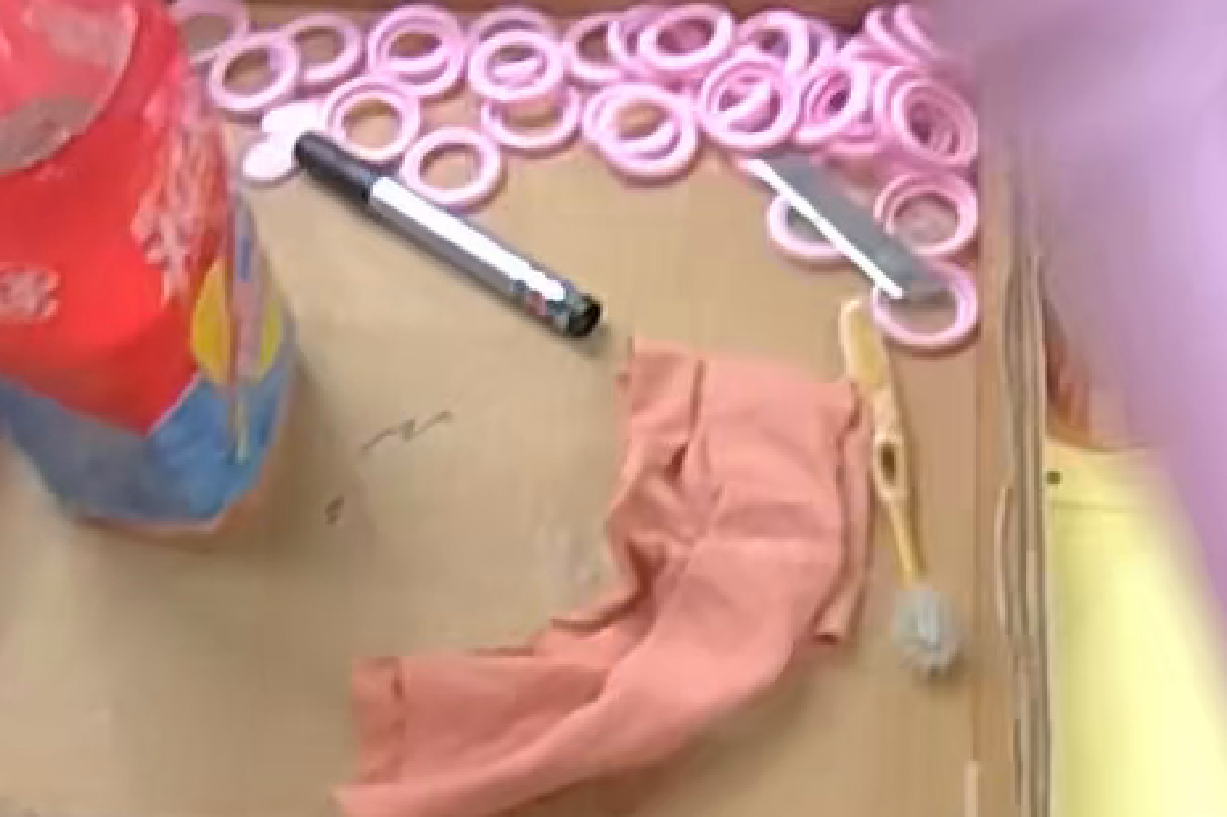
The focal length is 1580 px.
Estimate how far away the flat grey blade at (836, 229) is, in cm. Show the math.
Edge pixels: (766, 152), (934, 305)
True size across the line of sight ≈ 8.0 cm
Apparent size = √((934 − 766)² + (305 − 152)²) = 227 px
Depth = focal length × true size / apparent size = 1580 × 8.0 / 227 = 55.7 cm
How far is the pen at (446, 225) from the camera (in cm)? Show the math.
Edge pixels: (293, 144), (598, 332)
True size across the line of sight ≈ 12.7 cm
Apparent size = √((598 − 293)² + (332 − 144)²) = 358 px
Depth = focal length × true size / apparent size = 1580 × 12.7 / 358 = 56.1 cm
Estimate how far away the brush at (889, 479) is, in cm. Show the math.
Edge pixels: (842, 301), (936, 680)
True size across the line of sight ≈ 12.4 cm
Apparent size = √((936 − 842)² + (680 − 301)²) = 390 px
Depth = focal length × true size / apparent size = 1580 × 12.4 / 390 = 50.2 cm
